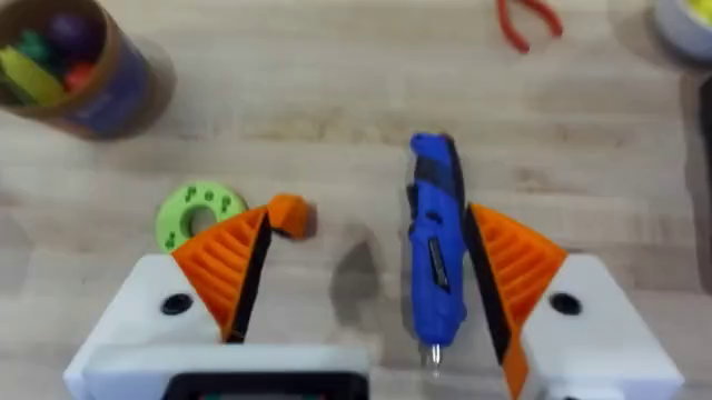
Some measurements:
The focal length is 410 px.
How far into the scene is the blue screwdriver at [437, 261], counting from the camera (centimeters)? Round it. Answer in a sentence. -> It's roughly 36cm from the lens.
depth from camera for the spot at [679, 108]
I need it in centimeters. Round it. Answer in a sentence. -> The depth is 43cm.
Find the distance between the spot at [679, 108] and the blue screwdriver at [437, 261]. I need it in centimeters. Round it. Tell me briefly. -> Roughly 32cm in a straight line.
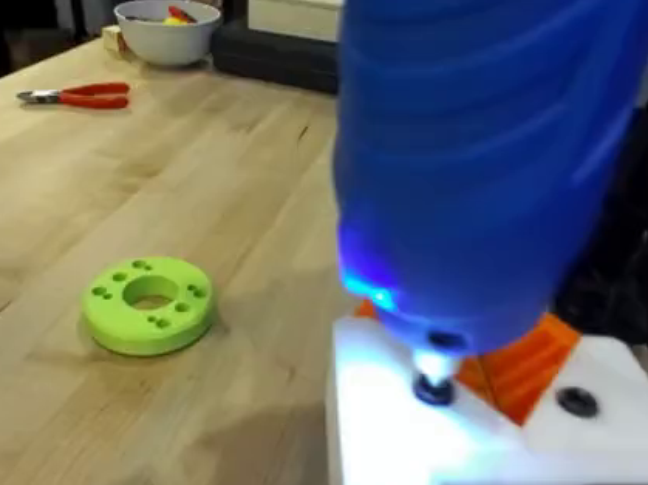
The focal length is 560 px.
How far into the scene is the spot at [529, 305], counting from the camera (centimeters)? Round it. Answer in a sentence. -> It's roughly 10cm from the lens.
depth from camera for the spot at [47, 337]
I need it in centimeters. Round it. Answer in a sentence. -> The depth is 37cm.
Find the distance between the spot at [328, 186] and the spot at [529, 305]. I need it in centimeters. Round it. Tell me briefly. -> Roughly 49cm in a straight line.
